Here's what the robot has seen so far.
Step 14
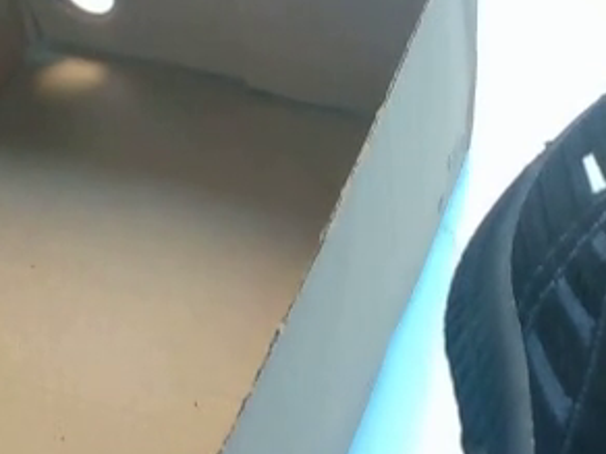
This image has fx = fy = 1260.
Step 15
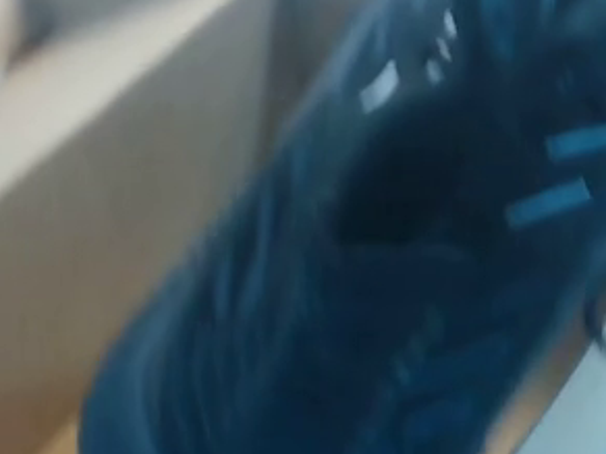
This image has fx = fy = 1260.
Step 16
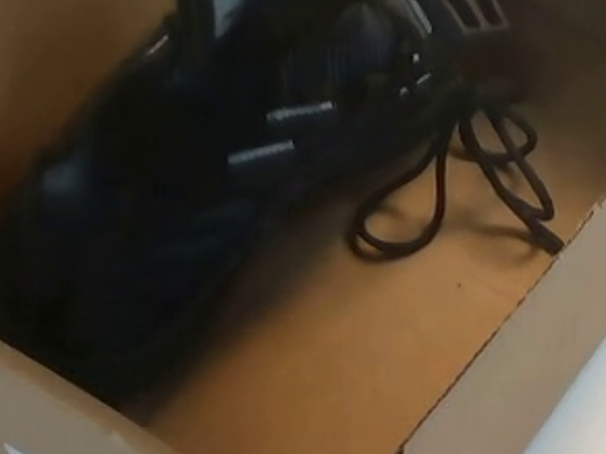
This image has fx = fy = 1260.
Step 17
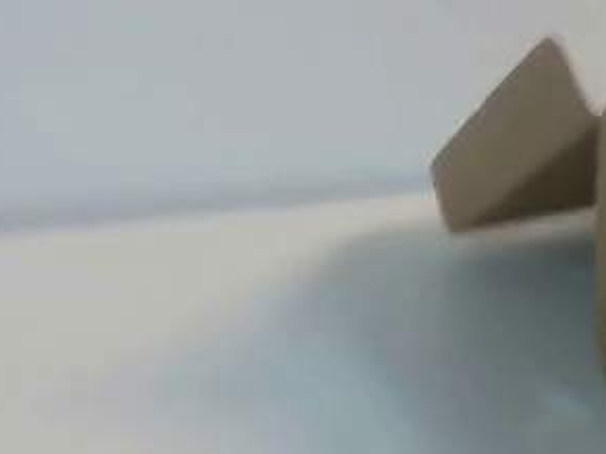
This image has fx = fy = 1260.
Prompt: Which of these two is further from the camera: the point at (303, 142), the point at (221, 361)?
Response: the point at (303, 142)

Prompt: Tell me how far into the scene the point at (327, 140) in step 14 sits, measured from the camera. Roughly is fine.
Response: approx. 53 cm

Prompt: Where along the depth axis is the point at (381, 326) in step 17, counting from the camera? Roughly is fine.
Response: approx. 61 cm

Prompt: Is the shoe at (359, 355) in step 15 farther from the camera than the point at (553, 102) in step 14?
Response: no

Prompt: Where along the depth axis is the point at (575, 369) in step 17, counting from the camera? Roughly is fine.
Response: approx. 55 cm

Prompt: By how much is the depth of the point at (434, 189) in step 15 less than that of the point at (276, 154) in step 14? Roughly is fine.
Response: 27 cm

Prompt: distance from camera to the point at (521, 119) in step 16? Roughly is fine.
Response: approx. 54 cm

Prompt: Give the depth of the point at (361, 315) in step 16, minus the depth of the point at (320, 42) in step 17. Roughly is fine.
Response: -24 cm

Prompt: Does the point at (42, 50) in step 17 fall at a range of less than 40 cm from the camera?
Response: no

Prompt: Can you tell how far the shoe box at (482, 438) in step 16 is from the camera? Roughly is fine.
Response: approx. 38 cm

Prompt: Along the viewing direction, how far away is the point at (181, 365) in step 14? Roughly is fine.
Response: approx. 47 cm

